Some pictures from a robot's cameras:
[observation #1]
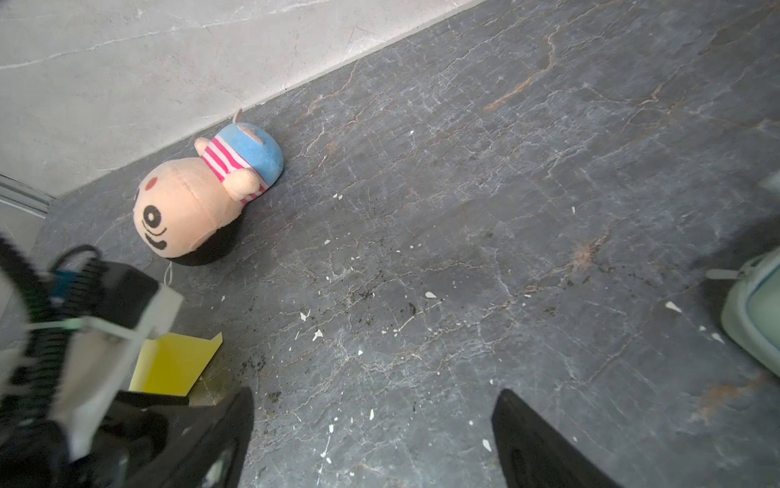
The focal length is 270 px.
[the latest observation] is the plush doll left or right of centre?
left
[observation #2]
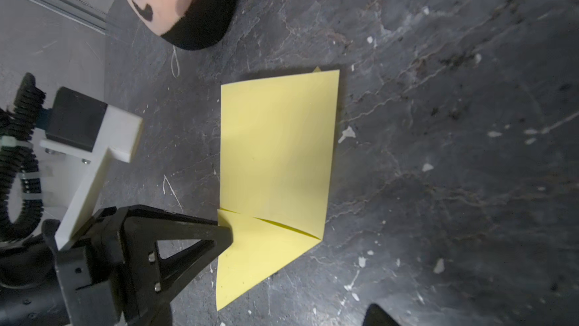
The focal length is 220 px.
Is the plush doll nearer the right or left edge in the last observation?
left
